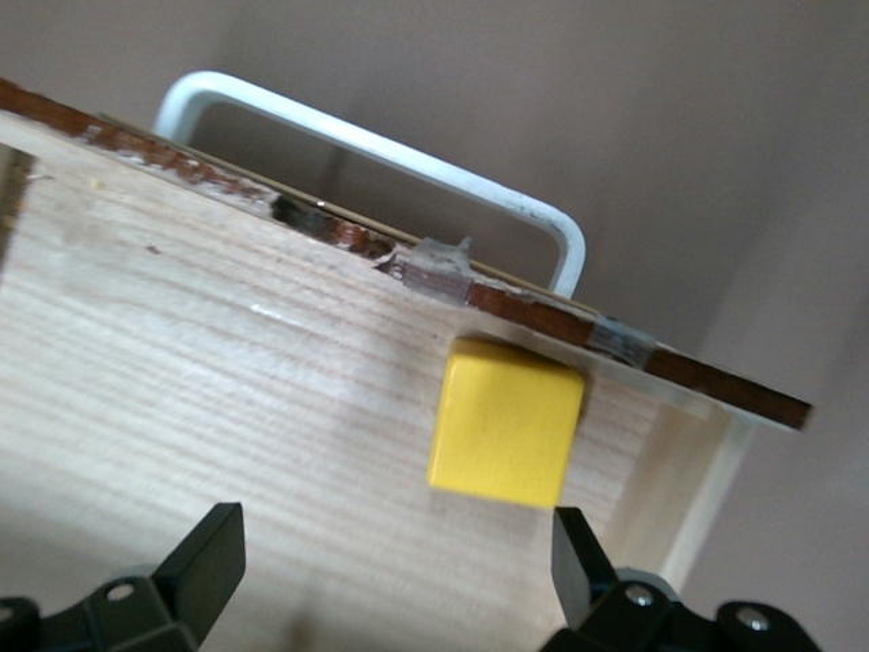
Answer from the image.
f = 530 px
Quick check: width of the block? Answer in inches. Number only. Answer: 2.0
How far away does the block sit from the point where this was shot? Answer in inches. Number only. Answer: 7.6
